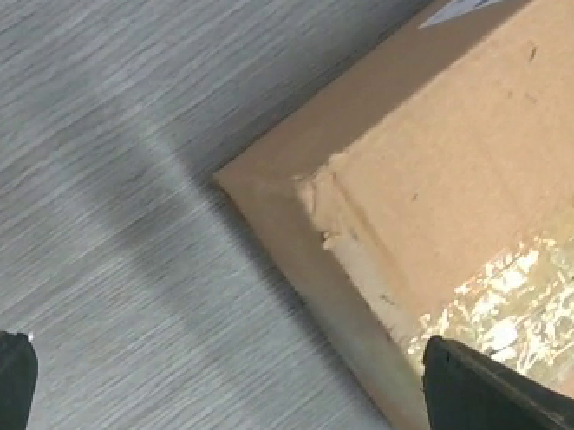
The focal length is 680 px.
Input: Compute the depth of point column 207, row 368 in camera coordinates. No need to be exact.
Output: 29 centimetres, roughly.
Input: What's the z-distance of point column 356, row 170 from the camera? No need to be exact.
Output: Roughly 19 centimetres.
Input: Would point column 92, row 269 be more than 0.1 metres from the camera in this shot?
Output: yep
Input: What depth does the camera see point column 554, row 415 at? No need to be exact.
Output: Approximately 10 centimetres.
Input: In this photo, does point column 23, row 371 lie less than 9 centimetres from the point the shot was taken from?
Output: nope
